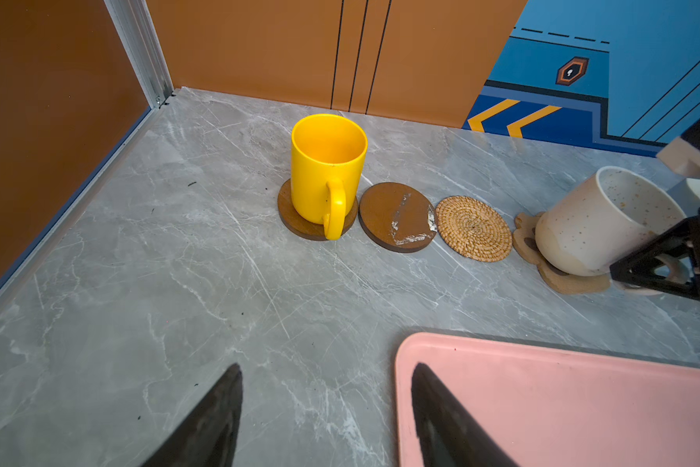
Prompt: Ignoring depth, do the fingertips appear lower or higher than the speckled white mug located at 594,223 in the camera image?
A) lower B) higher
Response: A

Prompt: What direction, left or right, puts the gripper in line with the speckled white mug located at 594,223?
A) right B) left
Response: A

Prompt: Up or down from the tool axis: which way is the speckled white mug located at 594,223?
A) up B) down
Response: B

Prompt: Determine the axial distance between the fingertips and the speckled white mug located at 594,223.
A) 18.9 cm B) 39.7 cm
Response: A

